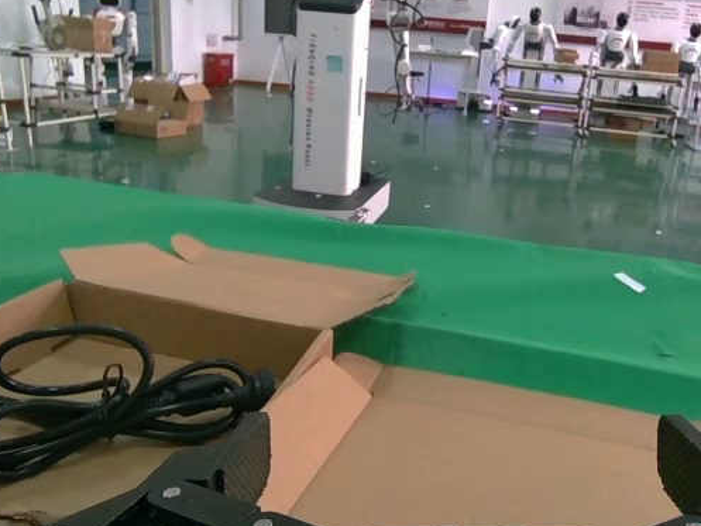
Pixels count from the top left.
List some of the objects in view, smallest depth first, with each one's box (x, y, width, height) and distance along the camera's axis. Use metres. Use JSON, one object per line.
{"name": "brown cardboard carton", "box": [92, 18, 21, 36], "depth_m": 4.599}
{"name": "brown cardboard carton", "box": [640, 49, 40, 26], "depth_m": 5.888}
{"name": "white humanoid robot", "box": [597, 13, 43, 83], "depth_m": 6.082}
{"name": "brown cardboard carton", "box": [554, 47, 26, 16], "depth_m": 6.269}
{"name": "white humanoid robot", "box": [504, 7, 55, 80], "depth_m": 6.278}
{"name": "white humanoid robot", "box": [482, 16, 40, 71], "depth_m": 6.303}
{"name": "red box", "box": [203, 52, 31, 35], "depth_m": 6.596}

